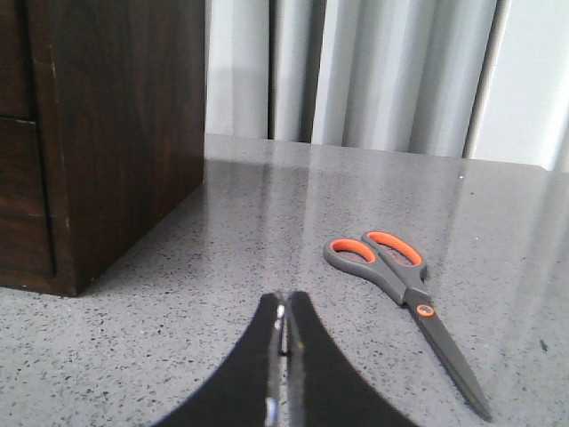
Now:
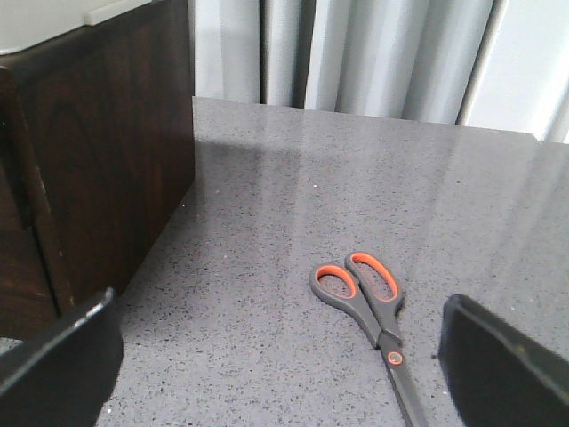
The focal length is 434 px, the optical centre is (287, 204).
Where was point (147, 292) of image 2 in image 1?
[148, 256]
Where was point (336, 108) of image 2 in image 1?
[343, 144]
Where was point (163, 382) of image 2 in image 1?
[161, 326]
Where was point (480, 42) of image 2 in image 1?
[479, 76]
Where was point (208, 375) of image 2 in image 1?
[213, 322]
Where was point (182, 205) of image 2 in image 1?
[189, 198]
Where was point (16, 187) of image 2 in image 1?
[26, 67]
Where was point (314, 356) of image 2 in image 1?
[332, 311]
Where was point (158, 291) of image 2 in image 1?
[160, 256]
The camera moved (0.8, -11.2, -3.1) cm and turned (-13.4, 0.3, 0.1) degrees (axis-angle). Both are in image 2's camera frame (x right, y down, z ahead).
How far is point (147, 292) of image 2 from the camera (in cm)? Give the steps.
In image 1: (148, 256)
Lens distortion: small
With the camera's turn undone = (148, 256) rotated by (13.4, -0.3, -0.1) degrees = (146, 154)
Parallax in y = 154 - 292 = -138 px
Pixels from centre = 154 - 204 = -50 px
Depth = (focal length * move down - pixels from centre * move ahead) / parallax = (434 * (-11.2) - (-50) * (-3.1)) / (-138) = (-4860.8 - 155) / (-138) = -5015.8 / (-138) = 36.3 cm
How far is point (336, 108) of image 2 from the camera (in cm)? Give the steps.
In image 1: (343, 144)
Lens distortion: small
With the camera's turn undone = (343, 144) rotated by (13.4, -0.3, -0.1) degrees = (344, 35)
Parallax in y = 35 - 108 = -73 px
Pixels from centre = 35 - 204 = -169 px
Depth = (focal length * move down - pixels from centre * move ahead) / parallax = (434 * (-11.2) - (-169) * (-3.1)) / (-73) = (-4860.8 - 523.9) / (-73) = -5384.7 / (-73) = 73.8 cm
